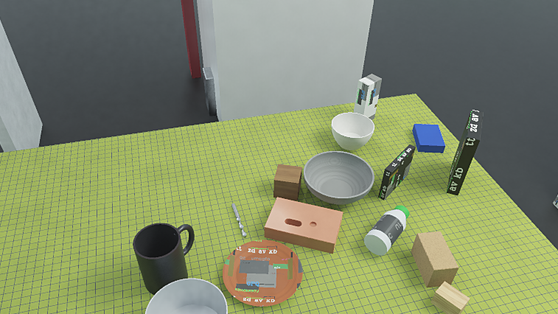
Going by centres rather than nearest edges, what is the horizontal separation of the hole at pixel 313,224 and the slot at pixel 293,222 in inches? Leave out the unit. 1.4
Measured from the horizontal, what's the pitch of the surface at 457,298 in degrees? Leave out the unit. 0
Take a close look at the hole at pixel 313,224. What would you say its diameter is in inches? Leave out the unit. 0.5
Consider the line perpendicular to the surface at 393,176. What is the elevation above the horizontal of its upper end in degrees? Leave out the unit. 1
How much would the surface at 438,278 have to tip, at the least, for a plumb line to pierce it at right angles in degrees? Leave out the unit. 90
